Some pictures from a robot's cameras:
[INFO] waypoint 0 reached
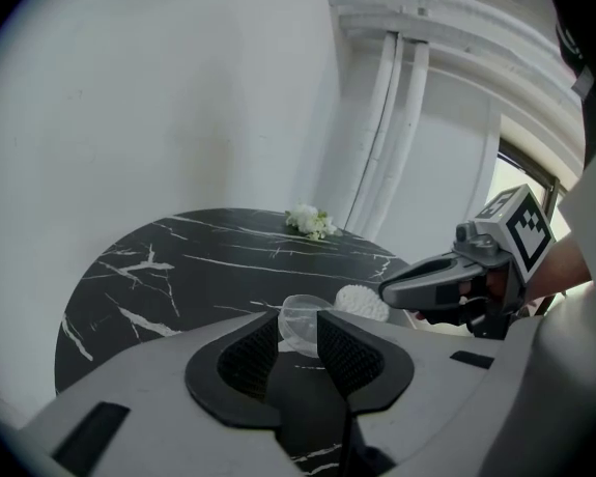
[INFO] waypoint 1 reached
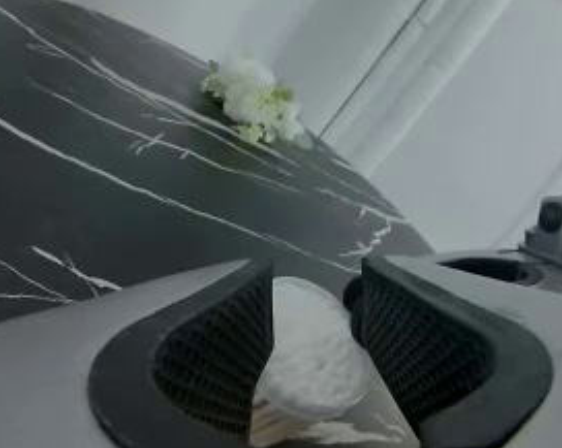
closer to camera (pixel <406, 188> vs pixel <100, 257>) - pixel <100, 257>
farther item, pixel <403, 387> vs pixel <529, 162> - pixel <529, 162>
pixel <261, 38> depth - 77 cm
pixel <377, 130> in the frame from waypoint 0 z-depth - 67 cm
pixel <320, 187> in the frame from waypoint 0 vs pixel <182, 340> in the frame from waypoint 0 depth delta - 98 cm
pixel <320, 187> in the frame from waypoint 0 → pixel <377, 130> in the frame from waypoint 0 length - 50 cm
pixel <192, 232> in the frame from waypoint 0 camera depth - 31 cm
